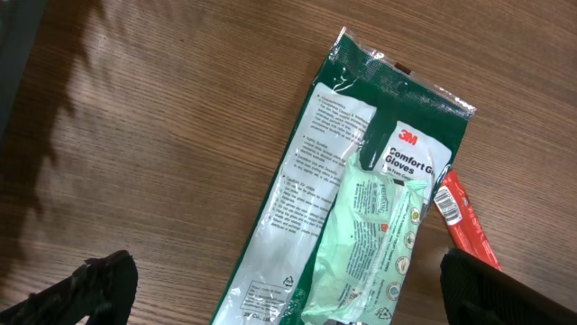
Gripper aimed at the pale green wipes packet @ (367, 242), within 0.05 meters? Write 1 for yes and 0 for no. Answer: 0
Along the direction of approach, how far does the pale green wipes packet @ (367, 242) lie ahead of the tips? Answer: 0.085 meters
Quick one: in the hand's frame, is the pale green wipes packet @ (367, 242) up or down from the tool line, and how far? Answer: down: 0.064 meters
